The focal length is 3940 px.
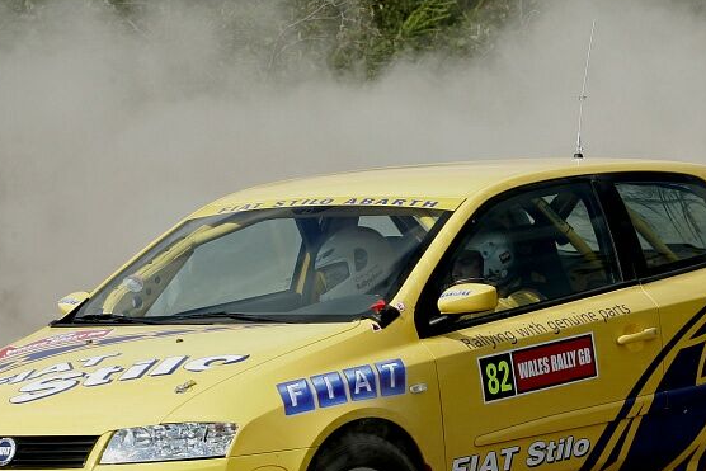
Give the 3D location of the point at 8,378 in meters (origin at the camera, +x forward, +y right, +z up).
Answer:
(14.08, -1.23, -0.51)

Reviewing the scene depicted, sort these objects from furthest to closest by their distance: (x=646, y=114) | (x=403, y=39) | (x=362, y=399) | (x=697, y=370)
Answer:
(x=403, y=39)
(x=646, y=114)
(x=697, y=370)
(x=362, y=399)

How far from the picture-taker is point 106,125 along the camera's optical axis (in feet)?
116

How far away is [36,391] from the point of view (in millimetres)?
13587

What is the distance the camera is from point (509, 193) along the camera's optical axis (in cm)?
1551

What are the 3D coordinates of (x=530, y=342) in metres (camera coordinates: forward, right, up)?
(14.70, 0.66, -0.40)

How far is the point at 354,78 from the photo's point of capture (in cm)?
3790

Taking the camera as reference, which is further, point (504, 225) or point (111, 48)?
point (111, 48)

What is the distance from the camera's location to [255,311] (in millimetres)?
15192

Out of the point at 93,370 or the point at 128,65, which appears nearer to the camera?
the point at 93,370

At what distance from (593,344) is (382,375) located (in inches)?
65.6

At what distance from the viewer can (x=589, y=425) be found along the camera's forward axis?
15055 mm

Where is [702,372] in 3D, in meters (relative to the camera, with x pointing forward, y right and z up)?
(16.04, 1.42, -0.56)

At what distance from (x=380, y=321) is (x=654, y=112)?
1785 cm

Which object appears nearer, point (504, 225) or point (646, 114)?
point (504, 225)

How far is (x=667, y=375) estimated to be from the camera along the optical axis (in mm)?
15706

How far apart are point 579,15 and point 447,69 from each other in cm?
141

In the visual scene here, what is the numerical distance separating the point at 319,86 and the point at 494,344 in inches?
863

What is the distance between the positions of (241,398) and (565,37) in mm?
23465

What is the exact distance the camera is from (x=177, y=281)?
52.8ft

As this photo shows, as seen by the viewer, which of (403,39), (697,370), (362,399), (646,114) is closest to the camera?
(362,399)

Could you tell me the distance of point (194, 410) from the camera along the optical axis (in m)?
12.8

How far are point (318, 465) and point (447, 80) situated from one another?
2307cm
